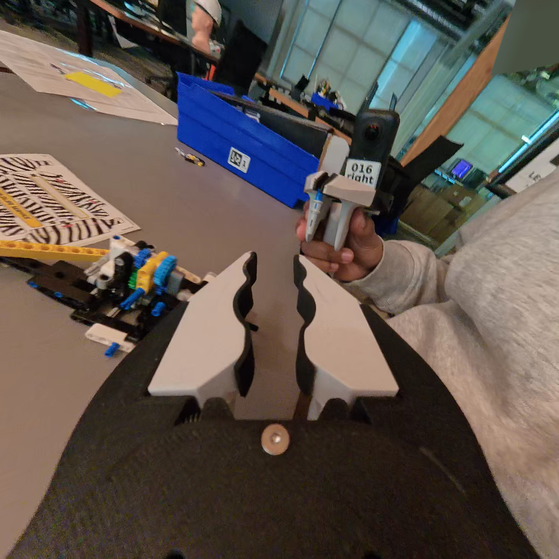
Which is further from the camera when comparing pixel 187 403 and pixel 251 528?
pixel 187 403

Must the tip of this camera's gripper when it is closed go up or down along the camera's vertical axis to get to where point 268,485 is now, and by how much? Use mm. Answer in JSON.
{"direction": "down", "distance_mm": 53}

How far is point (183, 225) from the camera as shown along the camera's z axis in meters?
0.286

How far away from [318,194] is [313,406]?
0.167 meters

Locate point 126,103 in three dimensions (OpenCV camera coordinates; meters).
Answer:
(-0.311, -0.358, 0.476)

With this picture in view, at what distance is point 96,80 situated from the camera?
0.491 meters

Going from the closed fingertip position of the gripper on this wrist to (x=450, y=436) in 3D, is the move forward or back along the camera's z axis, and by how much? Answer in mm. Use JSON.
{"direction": "back", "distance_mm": 98}

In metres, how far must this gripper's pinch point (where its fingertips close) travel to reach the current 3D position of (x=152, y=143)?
0.395

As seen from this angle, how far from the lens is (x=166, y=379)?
6.6cm

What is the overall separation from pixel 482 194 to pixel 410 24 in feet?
12.566

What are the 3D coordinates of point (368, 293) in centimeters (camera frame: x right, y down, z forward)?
(12.2, 1.9, 32.4)

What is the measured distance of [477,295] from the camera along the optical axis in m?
0.183

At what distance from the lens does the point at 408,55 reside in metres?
4.748

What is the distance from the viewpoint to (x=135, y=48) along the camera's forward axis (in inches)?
166.65

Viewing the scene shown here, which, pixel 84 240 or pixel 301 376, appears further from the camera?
pixel 84 240

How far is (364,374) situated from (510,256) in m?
0.186

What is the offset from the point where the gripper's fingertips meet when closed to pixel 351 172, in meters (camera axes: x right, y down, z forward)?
(0.088, -0.116, 0.135)

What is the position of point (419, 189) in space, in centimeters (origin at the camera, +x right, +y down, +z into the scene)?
(230.8, -147.9, 386.1)

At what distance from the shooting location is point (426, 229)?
13.291 feet

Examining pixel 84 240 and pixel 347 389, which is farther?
pixel 84 240

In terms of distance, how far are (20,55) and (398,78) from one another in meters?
6.659

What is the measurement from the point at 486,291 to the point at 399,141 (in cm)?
571.8

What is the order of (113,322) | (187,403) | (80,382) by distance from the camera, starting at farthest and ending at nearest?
(113,322) → (80,382) → (187,403)

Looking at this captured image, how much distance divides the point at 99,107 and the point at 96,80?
159 millimetres

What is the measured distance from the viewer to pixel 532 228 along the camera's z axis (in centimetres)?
17.3

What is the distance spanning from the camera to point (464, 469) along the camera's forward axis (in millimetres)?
49

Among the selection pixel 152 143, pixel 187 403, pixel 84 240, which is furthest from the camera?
pixel 152 143
